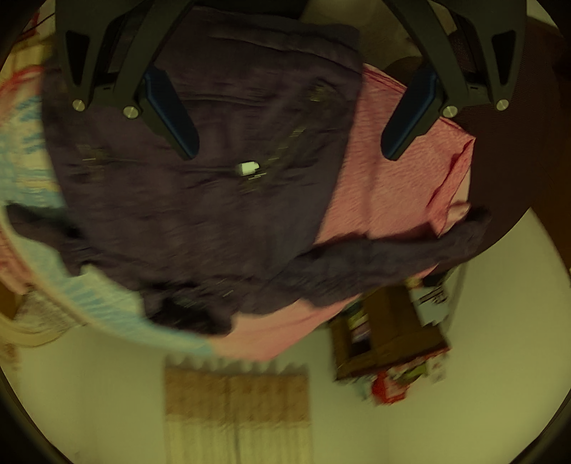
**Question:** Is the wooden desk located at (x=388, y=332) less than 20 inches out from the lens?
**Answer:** No.

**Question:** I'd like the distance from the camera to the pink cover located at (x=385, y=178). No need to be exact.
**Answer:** The camera is separated from the pink cover located at (x=385, y=178) by 9 inches.

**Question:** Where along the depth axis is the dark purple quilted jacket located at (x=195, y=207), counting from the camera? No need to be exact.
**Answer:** Measured from the camera, the dark purple quilted jacket located at (x=195, y=207) is 9 inches away.

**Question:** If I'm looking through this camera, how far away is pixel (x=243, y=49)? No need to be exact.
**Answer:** Seen from the camera, pixel (x=243, y=49) lies at a depth of 5 inches.

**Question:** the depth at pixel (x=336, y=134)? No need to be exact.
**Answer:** The image puts pixel (x=336, y=134) at a depth of 8 inches.

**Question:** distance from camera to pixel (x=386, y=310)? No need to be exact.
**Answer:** Seen from the camera, pixel (x=386, y=310) lies at a depth of 56 inches.

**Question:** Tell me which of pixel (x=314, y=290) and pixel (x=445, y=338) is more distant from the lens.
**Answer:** For pixel (x=314, y=290) versus pixel (x=445, y=338), the deeper object is pixel (x=445, y=338).

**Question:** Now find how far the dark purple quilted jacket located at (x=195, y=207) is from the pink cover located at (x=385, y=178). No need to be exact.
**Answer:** Taking depth into account, the pink cover located at (x=385, y=178) and the dark purple quilted jacket located at (x=195, y=207) are 9 inches apart.

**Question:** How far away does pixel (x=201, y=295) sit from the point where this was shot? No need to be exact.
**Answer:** The range from the camera to pixel (x=201, y=295) is 15 inches.

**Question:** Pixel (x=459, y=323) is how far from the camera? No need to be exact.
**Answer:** Pixel (x=459, y=323) sits 46 inches from the camera.

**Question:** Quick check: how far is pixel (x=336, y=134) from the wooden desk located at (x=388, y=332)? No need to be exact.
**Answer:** The distance separating pixel (x=336, y=134) and the wooden desk located at (x=388, y=332) is roughly 62 inches.

